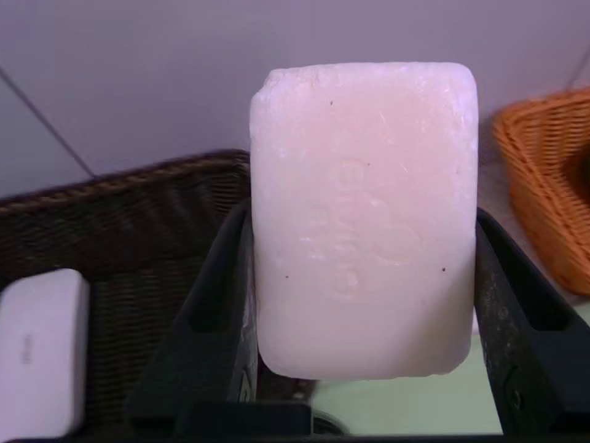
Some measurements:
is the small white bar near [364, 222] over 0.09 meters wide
No
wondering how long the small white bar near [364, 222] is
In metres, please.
0.089
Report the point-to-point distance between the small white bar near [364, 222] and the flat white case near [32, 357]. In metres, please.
0.305
